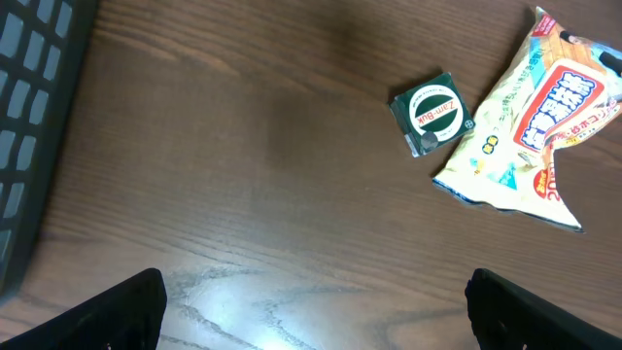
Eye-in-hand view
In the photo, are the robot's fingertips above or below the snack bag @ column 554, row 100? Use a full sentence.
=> In the photo, the robot's fingertips are below the snack bag @ column 554, row 100.
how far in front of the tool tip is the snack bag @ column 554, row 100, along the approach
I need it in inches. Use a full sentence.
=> Measured along the approach axis, the fingertips are short of the snack bag @ column 554, row 100 by 8.4 in.
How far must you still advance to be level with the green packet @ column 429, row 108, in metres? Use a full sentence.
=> For the fingertips to be even with the green packet @ column 429, row 108, the arm must advance 0.233 m.
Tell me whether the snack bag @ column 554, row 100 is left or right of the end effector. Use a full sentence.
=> The side of the gripper that the snack bag @ column 554, row 100 is on is the right.
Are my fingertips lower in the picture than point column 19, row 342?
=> No.
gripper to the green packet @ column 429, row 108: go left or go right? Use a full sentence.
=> For alignment with the green packet @ column 429, row 108, the direction of travel is right.
